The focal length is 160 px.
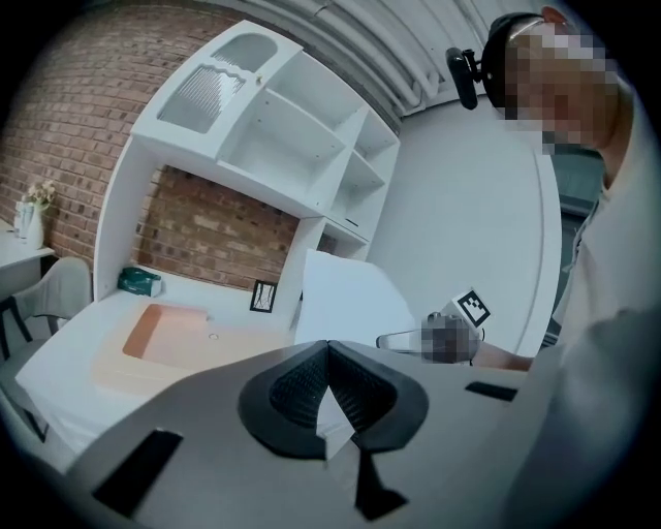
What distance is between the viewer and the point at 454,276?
70.4cm

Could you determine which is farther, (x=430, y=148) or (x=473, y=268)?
(x=430, y=148)

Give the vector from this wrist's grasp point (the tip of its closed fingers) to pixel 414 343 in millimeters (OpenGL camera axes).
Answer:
(109, -52, -73)

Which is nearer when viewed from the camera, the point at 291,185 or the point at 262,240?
the point at 291,185

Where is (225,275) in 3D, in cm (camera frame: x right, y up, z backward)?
(-50.7, -4.8, -69.2)

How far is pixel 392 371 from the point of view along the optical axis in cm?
6.4

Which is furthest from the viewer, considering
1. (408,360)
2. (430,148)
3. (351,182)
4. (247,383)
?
(430,148)

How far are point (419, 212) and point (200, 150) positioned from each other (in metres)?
1.14

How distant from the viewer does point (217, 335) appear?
1.392 ft

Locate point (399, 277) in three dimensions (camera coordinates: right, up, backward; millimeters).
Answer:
(458, -76, -949)

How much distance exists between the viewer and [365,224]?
0.79 m

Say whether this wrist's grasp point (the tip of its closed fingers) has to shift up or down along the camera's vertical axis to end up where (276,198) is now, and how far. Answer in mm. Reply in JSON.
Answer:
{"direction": "up", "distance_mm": 307}

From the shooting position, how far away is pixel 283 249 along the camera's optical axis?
2.738 feet

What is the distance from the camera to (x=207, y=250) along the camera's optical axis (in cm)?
62.0

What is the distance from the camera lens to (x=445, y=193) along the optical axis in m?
0.80

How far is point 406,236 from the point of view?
0.97 metres

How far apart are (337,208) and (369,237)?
0.27 metres

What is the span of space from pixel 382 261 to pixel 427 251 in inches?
12.09

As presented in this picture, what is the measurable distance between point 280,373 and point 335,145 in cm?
76.1

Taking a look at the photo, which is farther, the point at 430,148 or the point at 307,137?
the point at 430,148

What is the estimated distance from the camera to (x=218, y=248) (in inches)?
25.53

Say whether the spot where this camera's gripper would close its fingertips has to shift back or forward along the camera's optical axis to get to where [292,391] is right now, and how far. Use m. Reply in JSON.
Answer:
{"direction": "back", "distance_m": 0.043}

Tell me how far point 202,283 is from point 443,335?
811 millimetres

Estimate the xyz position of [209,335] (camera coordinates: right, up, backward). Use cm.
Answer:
(-37.9, -22.3, -40.3)

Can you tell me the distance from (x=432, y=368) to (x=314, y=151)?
0.85 meters

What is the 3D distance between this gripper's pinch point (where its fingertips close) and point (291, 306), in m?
0.55

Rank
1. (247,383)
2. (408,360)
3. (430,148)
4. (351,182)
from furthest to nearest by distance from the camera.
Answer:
(430,148), (351,182), (408,360), (247,383)
